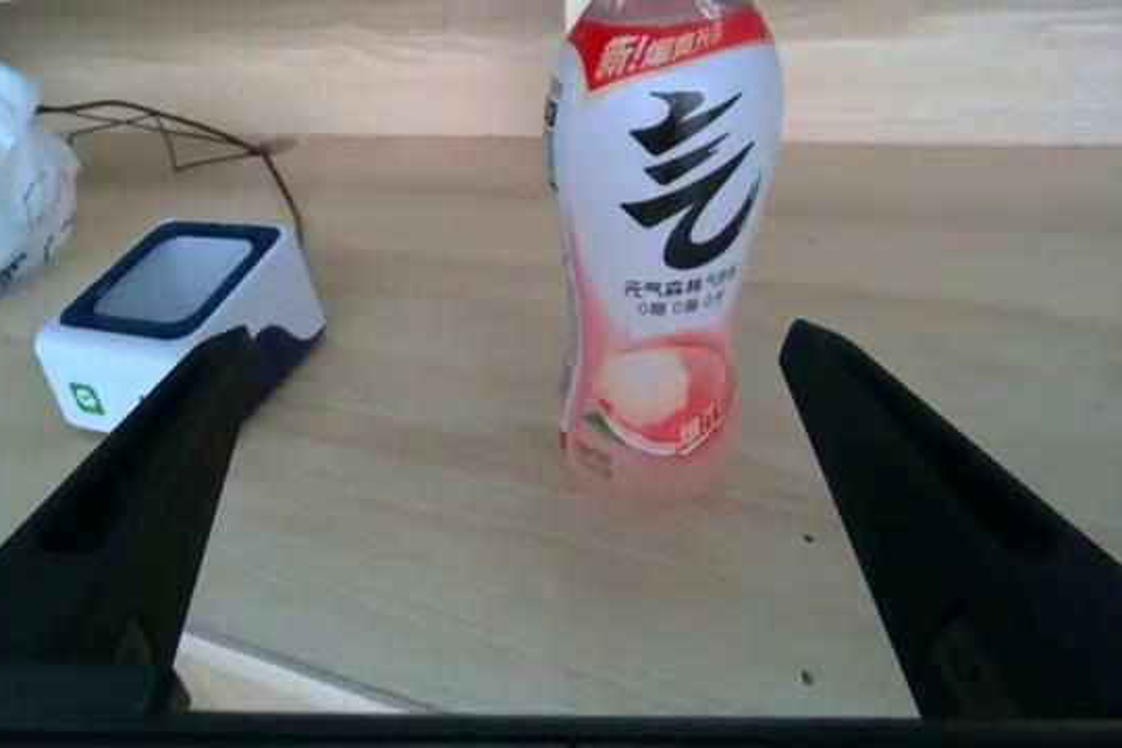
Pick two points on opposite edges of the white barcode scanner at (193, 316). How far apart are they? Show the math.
True size ~ 13.4 cm
Endpoints: (37, 343), (317, 296)
Size in the image = sqrt((317 - 37)**2 + (343 - 296)**2) = 284 px
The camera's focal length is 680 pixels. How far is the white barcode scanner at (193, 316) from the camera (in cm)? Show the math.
Depth = focal length * true size / size in the image = 680 * 13.4 / 284 = 32.1 cm
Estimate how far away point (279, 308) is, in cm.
34.3
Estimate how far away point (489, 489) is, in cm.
27.3
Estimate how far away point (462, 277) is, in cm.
41.0
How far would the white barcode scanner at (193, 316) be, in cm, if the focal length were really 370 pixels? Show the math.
Depth = focal length * true size / size in the image = 370 * 13.4 / 284 = 17.5 cm
